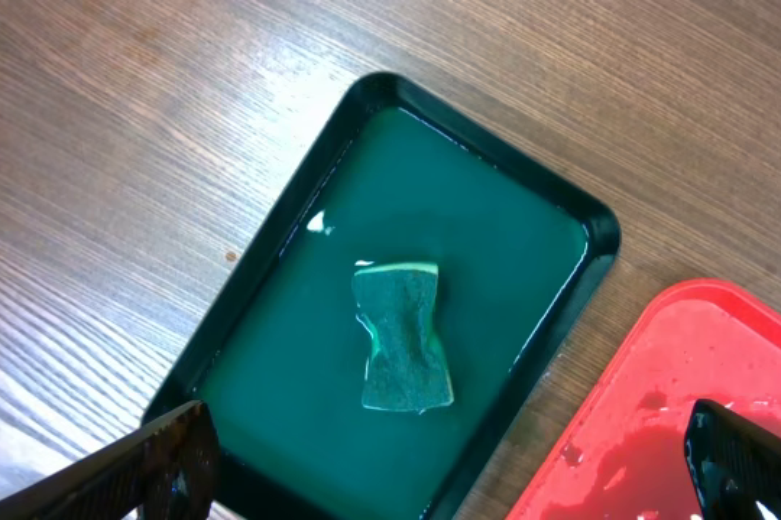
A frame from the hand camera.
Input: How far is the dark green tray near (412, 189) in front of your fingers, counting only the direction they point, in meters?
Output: 0.233 m
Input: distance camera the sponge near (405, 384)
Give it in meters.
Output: 0.291 m
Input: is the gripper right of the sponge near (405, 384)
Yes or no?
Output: yes
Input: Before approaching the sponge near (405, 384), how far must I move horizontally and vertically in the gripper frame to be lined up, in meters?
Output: left by 0.030 m and down by 0.125 m
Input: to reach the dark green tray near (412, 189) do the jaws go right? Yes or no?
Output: no
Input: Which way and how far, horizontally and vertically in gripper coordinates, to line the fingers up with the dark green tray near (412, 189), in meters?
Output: left by 0.027 m and down by 0.024 m
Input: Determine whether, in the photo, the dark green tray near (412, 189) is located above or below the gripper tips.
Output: above
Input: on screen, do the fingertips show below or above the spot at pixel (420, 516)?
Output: above
